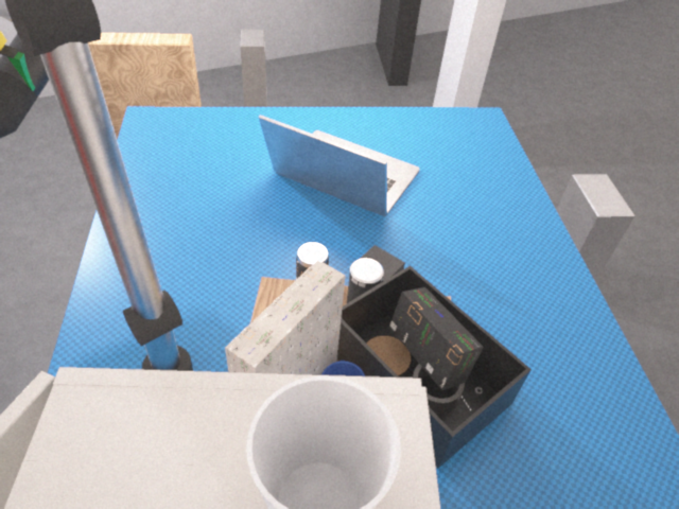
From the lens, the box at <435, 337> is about 971 millimetres away.
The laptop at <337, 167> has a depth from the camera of 1309 millimetres.
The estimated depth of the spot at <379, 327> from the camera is 1149 millimetres.
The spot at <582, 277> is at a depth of 1289 millimetres.
